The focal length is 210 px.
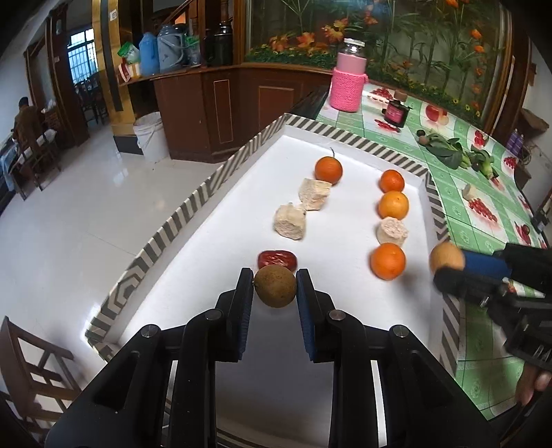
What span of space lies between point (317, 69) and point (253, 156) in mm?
1143

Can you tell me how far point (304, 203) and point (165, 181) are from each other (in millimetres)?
1472

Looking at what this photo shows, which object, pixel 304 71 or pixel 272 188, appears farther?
pixel 304 71

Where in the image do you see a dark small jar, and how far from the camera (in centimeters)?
(395,112), 39.9 centimeters

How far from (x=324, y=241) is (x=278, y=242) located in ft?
0.131

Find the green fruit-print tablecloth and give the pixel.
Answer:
(483, 221)

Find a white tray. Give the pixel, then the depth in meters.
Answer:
(214, 179), 0.167 meters

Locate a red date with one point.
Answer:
(277, 259)

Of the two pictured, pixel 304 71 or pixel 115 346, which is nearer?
pixel 115 346

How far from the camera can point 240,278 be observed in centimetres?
10.7

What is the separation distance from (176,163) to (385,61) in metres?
1.682

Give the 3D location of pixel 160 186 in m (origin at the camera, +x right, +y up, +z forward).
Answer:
(-0.802, 0.274, 1.348)

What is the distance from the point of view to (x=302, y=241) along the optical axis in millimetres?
178

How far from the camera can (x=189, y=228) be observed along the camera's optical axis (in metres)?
0.159

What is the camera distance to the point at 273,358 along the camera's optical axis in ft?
0.386

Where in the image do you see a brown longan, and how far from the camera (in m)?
(275, 285), 0.107 m

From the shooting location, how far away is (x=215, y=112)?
1255 mm

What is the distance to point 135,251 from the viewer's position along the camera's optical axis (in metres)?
1.012

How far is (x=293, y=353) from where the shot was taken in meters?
0.121

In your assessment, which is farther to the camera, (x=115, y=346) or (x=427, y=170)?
(x=427, y=170)

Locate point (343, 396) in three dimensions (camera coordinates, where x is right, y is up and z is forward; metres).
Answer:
(0.019, -0.047, 0.042)

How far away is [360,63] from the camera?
1.124ft

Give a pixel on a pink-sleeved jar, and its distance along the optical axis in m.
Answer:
(348, 83), 0.378 m
